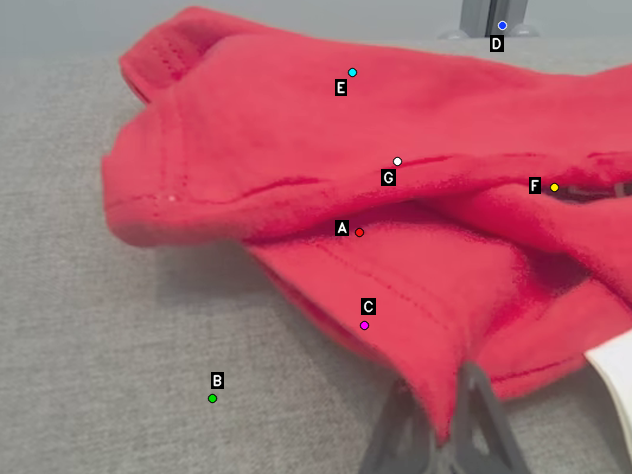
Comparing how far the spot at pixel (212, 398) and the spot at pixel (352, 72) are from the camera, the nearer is the spot at pixel (212, 398).
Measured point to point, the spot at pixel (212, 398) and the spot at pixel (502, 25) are 0.565 m apart.
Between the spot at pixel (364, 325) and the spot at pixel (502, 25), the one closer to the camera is the spot at pixel (364, 325).
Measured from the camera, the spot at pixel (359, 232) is 0.138 m away.
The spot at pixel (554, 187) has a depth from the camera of 0.147 m.
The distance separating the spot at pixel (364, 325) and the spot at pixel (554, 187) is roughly 0.073 m.
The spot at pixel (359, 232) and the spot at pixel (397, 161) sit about 0.019 m from each other.
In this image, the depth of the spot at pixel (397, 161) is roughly 0.141 m.
